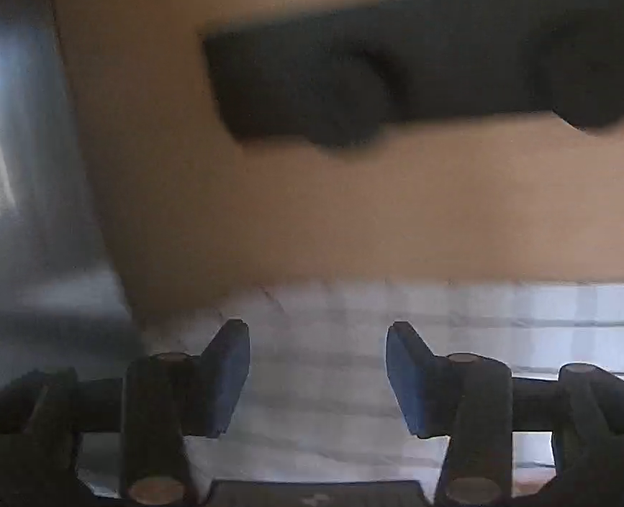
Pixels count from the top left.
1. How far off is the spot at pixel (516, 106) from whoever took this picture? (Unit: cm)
29.6cm
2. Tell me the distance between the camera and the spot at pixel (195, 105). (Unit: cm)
35.9cm
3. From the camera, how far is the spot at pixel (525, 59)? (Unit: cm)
27.6cm
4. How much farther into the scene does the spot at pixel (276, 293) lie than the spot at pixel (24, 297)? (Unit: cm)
11.2cm
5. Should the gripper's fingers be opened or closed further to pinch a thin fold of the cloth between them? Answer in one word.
Closed
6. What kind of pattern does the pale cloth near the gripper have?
The cloth has a grid of thin, darker lines running across it.
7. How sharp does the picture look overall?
Rather blurry and dim
